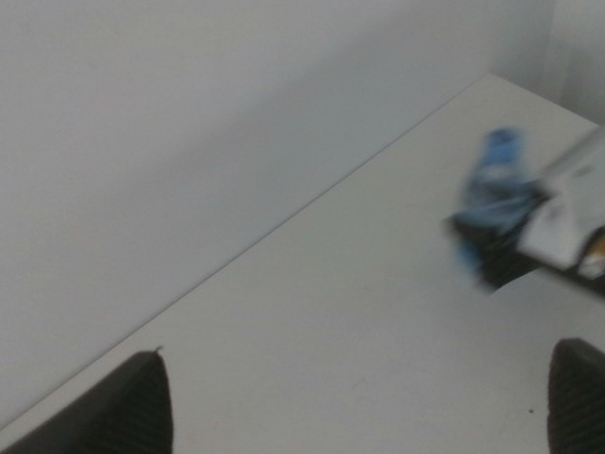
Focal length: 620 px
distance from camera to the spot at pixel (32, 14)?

42.4 cm

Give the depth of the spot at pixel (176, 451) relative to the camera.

57.6 cm

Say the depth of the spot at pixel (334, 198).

74.6 cm

